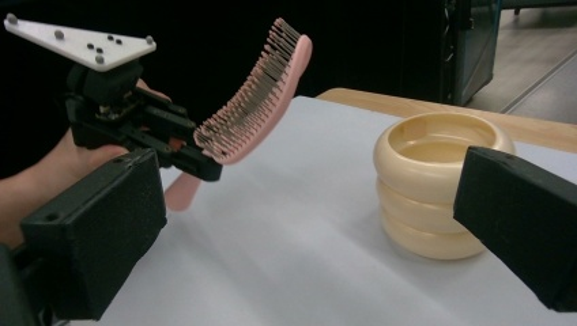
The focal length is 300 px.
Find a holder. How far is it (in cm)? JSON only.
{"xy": [437, 184], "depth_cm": 20.8}
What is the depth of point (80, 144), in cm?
24.1
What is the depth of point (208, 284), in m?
0.29
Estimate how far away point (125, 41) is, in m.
0.24
